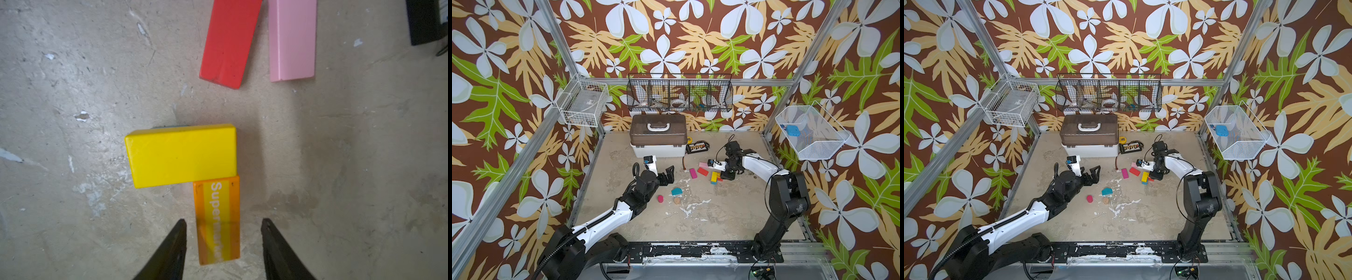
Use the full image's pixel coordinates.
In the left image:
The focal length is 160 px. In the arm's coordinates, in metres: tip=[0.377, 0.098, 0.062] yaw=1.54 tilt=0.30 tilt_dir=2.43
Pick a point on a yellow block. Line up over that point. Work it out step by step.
Yellow block: pixel (180, 155)
Where the gripper would land: (220, 222)
Gap right in the picture ≈ -0.021 m
Gap up in the picture ≈ 0.043 m
Picture right, in the arm's axes = (cos(yaw), sin(yaw)) = (cos(1.54), sin(1.54)) = (0.031, 1.000)
Picture up, in the arm's axes = (-sin(yaw), cos(yaw)) = (-1.000, 0.031)
Move = gap right · picture right + gap up · picture up = -0.021 · (0.031, 1.000) + 0.043 · (-1.000, 0.031) = (-0.044, -0.020) m
Target = tip + move = (0.377, 0.098) + (-0.044, -0.020) = (0.333, 0.078) m
Length of the move = √((-0.044)² + (-0.020)²) = 0.048 m
Lined up to begin with (within 0.02 m)? 0.048 ≥ 0.02, so no
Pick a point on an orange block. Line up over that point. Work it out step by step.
Orange block: pixel (216, 201)
Where the gripper would land: (220, 222)
Gap right in the picture ≈ -0.002 m
Gap up in the picture ≈ 0.014 m
Picture right, in the arm's axes = (cos(yaw), sin(yaw)) = (cos(1.54), sin(1.54)) = (0.031, 1.000)
Picture up, in the arm's axes = (-sin(yaw), cos(yaw)) = (-1.000, 0.031)
Move = gap right · picture right + gap up · picture up = -0.002 · (0.031, 1.000) + 0.014 · (-1.000, 0.031) = (-0.014, -0.002) m
Target = tip + move = (0.377, 0.098) + (-0.014, -0.002) = (0.363, 0.096) m
Length of the move = √((-0.014)² + (-0.002)²) = 0.014 m
Lined up to begin with (within 0.02 m)? 0.014 < 0.02, so yes
